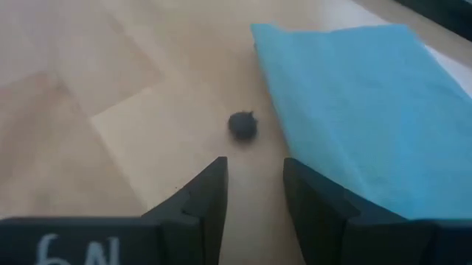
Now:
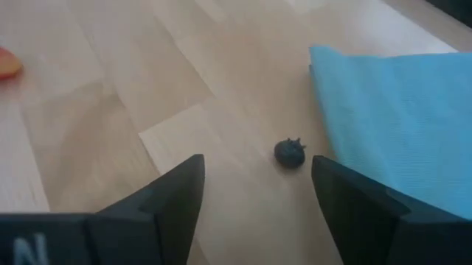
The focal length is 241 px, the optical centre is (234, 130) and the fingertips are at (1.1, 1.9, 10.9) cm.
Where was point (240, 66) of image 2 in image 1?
[190, 48]
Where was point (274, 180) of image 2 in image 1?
[230, 154]
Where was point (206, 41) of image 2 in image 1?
[157, 28]
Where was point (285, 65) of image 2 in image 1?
[233, 44]
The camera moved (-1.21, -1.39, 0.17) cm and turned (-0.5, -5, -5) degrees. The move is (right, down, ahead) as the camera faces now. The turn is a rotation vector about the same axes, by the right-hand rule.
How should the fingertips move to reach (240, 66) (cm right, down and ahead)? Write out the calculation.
Match in image 1: (190, 48)
Lens distortion: small
Corrected for the turn = (190, 48) rotated by (0.5, 5, 5) degrees = (219, 44)
Shift in y = 44 - 66 = -22 px
Pixels from centre = 44 - 130 = -86 px
Depth = (focal length * move down - pixels from centre * move ahead) / shift = (241 * (-1.39) - (-86) * 0.17) / (-22) = (-334.99 - (-14.62)) / (-22) = -320.37 / (-22) = 14.6 cm
Right of the camera = (x - centre x) * depth / focal length = (240 - 234) * 14.6 / 241 = 0.4 cm
Down from the camera = (y - centre y) * depth / focal length = (66 - 130) * 14.6 / 241 = -3.9 cm
From the fingertips = (right, down, depth) - fingertips = (0.4, -3.9, 14.6) - (1.1, 1.9, 10.9) = (-0.7, -5.8, 3.7) cm
Between the fingers? no
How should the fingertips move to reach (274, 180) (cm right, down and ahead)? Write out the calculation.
Match in image 1: (230, 154)
Lens distortion: small
Corrected for the turn = (230, 154) rotated by (0.5, 5, 5) degrees = (249, 152)
Shift in y = 152 - 180 = -28 px
Pixels from centre = 152 - 130 = 22 px
Depth = (focal length * move down - pixels from centre * move ahead) / shift = (241 * (-1.39) - 22 * 0.17) / (-28) = (-334.99 - 3.74) / (-28) = -338.73 / (-28) = 12.1 cm
Right of the camera = (x - centre x) * depth / focal length = (274 - 234) * 12.1 / 241 = 2.0 cm
Down from the camera = (y - centre y) * depth / focal length = (180 - 130) * 12.1 / 241 = 2.5 cm
From the fingertips = (right, down, depth) - fingertips = (2.0, 2.5, 12.1) - (1.1, 1.9, 10.9) = (0.9, 0.6, 1.2) cm
Between the fingers? maybe
